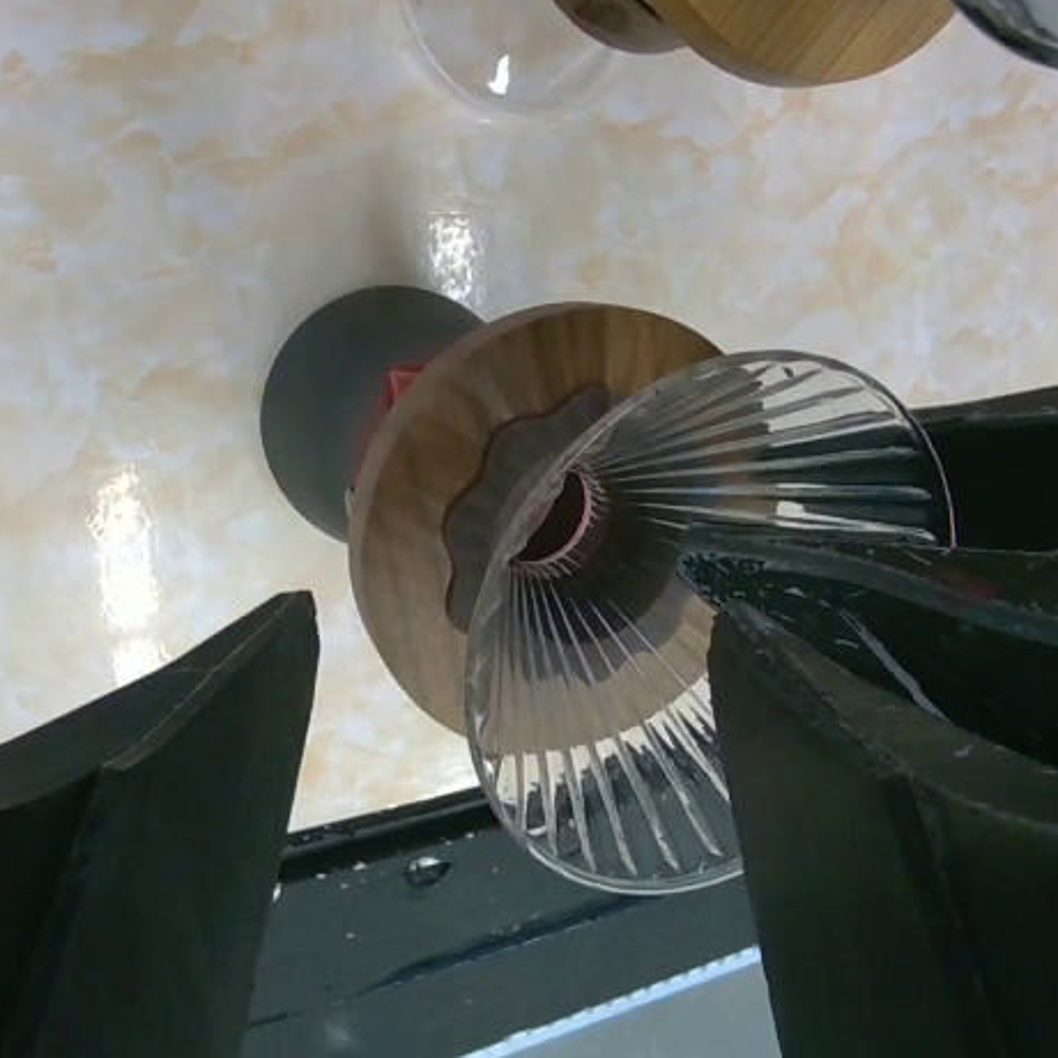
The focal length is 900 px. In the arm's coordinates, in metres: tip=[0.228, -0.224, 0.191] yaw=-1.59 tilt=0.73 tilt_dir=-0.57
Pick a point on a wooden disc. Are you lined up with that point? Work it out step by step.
Wooden disc: at (767, 1)
Spot straight below the gripper: (438, 564)
Offset right in the picture: about 0.068 m
Offset up in the picture: about 0.107 m
Picture right, in the arm's axes = (cos(yaw), sin(yaw)) = (cos(-1.59), sin(-1.59)) = (-0.019, -1.000)
Picture up, in the arm's axes = (-sin(yaw), cos(yaw)) = (1.000, -0.019)
Move = offset right * picture right + offset up * picture up = 0.068 * (-0.019, -1.000) + 0.107 * (1.000, -0.019) = (0.106, -0.070) m
Target = tip + move = (0.228, -0.224) + (0.106, -0.070) = (0.334, -0.294) m
Distance to move = sqrt(0.106^2 + (-0.070)^2) = 0.127 m
Lined up (within 0.02 m)? 0.127 >= 0.02, so no
